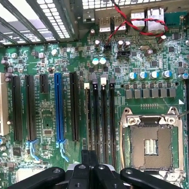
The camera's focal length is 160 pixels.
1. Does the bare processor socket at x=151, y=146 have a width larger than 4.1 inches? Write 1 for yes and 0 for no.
0
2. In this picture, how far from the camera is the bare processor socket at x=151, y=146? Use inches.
Approximately 7.8 inches.
